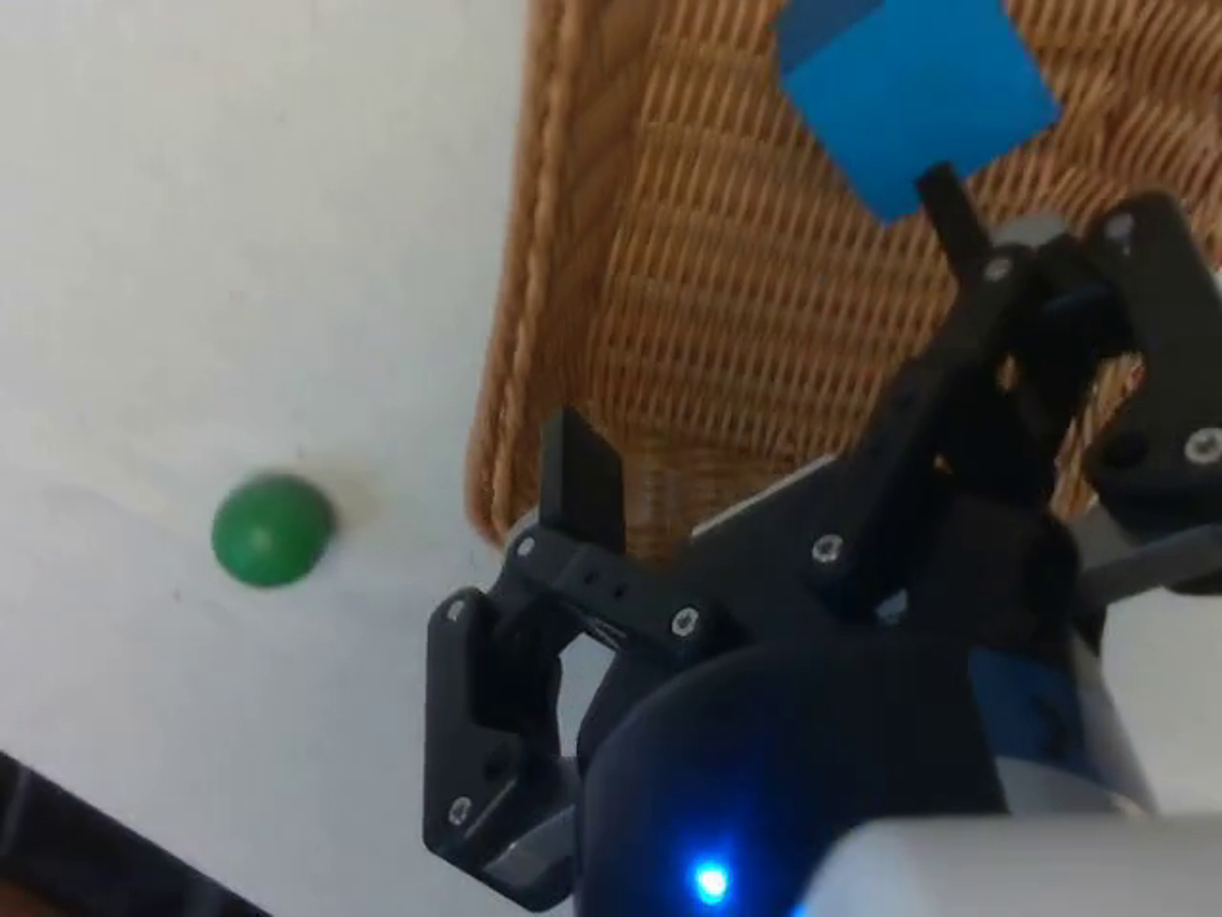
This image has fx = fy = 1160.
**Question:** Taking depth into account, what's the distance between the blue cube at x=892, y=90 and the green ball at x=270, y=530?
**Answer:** Best guess: 27.9 cm.

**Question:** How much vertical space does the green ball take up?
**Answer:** I'd say 4.0 cm.

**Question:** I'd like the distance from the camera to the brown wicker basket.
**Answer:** The camera is 37.6 cm from the brown wicker basket.

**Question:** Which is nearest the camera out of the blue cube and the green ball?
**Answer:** It looks like the blue cube is nearer.

